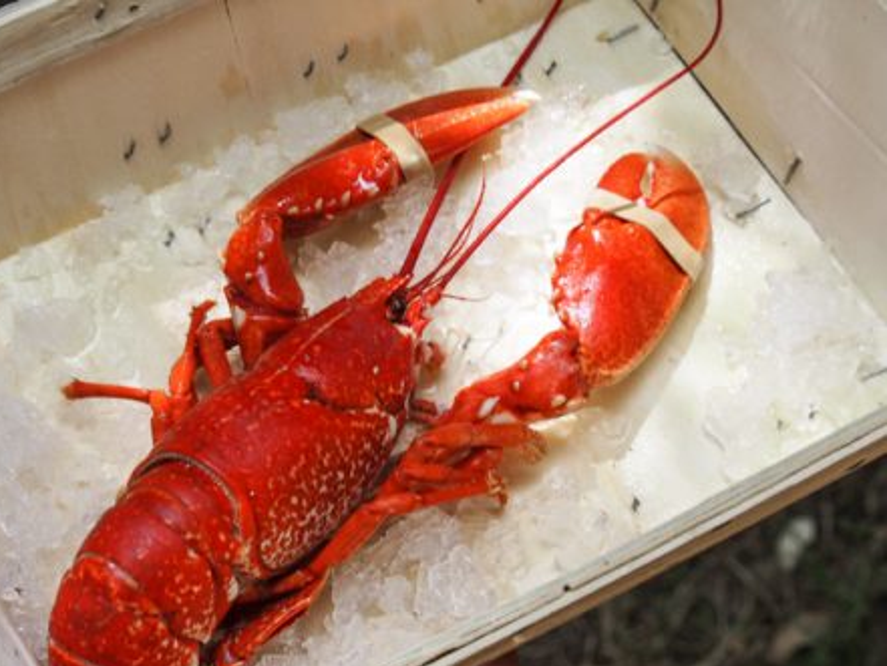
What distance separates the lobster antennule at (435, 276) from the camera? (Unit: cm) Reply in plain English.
The lobster antennule at (435, 276) sits 80.6 cm from the camera.

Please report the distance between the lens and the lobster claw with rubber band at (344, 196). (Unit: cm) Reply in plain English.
The depth at the lobster claw with rubber band at (344, 196) is 79.1 cm.

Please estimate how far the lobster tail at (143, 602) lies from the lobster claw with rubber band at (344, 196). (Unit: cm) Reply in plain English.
Measured point to point, the lobster tail at (143, 602) and the lobster claw with rubber band at (344, 196) are 18.3 cm apart.

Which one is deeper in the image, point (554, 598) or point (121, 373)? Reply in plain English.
Of point (121, 373) and point (554, 598), the one with the larger depth is point (121, 373).

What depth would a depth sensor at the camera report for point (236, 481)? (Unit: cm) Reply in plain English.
Judging by eye, point (236, 481) is 72.9 cm from the camera.

